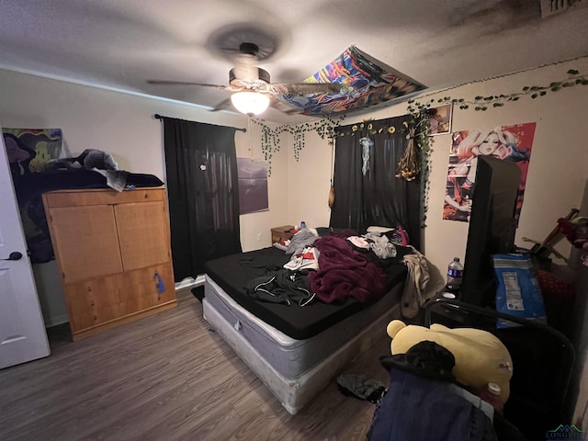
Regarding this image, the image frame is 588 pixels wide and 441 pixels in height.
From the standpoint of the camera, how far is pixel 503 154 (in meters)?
2.18

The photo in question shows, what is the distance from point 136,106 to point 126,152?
54cm

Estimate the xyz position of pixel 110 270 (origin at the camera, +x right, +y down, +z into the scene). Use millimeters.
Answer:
(-1792, 490, 2299)

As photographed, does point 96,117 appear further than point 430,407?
Yes

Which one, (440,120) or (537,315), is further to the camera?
(440,120)

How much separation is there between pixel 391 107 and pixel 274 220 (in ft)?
8.06

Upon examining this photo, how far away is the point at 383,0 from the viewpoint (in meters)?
1.24

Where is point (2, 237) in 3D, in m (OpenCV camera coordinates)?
(-2.17, 0.13, 1.75)

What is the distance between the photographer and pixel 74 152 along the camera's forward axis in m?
2.39

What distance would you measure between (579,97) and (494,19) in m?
1.16

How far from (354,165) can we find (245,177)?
1652mm

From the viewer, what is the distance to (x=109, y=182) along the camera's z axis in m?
2.18

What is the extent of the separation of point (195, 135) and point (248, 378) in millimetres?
2815

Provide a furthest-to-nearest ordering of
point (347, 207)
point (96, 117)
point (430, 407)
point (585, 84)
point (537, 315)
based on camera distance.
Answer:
point (347, 207), point (96, 117), point (585, 84), point (537, 315), point (430, 407)

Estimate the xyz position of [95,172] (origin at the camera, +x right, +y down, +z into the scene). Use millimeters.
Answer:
(-1852, -449, 2189)

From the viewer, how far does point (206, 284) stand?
94.1 inches

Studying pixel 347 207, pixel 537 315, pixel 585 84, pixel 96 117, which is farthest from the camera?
pixel 347 207

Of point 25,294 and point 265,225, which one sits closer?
point 25,294

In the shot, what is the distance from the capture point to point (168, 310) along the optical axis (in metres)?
2.66

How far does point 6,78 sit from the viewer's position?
2.05 meters

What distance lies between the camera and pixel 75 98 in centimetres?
234

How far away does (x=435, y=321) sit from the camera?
1.31 metres

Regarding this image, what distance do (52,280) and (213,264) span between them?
163 centimetres
